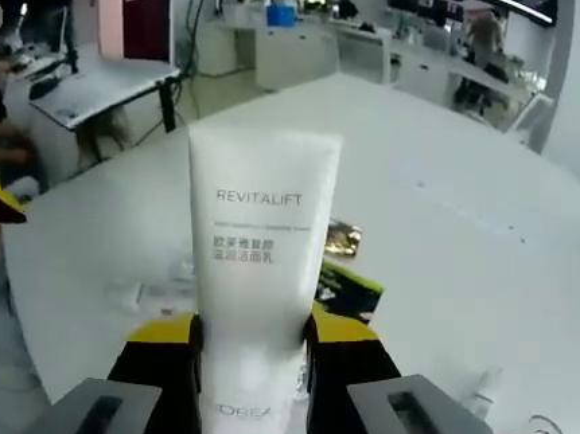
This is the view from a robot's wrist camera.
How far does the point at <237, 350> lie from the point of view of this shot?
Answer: 10.0 centimeters
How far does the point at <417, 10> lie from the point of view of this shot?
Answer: 361.9 centimeters
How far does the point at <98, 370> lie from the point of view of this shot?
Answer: 20.4 centimeters
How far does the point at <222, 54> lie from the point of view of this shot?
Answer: 313.6 centimeters
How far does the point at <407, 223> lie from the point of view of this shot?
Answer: 40.0 centimeters
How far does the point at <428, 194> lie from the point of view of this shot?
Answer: 46.0 centimeters
